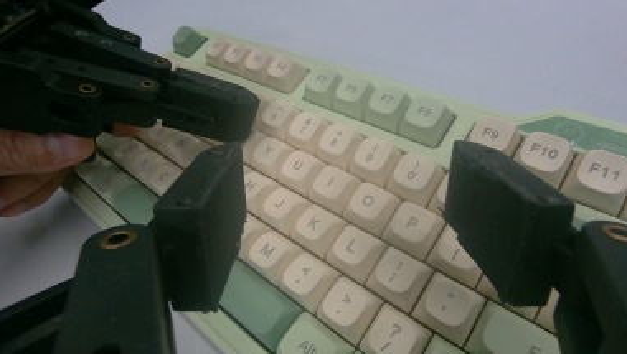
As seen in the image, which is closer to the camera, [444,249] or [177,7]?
[444,249]

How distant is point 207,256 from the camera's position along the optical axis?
0.067 meters

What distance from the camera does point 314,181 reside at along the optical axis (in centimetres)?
15.0

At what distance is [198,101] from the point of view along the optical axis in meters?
0.159

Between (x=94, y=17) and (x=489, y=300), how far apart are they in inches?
8.04

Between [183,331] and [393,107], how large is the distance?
133 mm

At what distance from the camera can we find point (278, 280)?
5.23 inches

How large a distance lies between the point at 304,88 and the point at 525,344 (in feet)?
0.473

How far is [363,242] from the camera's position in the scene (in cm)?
12.9

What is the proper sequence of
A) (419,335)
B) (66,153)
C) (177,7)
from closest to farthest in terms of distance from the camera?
(419,335) → (66,153) → (177,7)

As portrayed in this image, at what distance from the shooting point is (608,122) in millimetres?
132

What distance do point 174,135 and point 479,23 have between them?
197 millimetres

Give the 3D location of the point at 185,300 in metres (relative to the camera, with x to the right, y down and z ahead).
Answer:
(-0.024, 0.023, 0.068)

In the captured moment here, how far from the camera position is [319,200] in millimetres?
147

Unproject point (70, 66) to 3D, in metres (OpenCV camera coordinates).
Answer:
(-0.094, -0.043, 0.139)

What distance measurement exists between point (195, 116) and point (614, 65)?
0.209 metres

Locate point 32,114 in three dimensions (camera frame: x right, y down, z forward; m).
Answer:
(-0.105, -0.023, 0.134)

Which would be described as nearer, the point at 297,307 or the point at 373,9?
the point at 297,307

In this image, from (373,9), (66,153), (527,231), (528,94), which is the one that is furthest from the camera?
(373,9)

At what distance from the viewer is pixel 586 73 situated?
179mm

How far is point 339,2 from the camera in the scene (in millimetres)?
280

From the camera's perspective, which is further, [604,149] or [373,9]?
[373,9]

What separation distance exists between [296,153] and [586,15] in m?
0.191
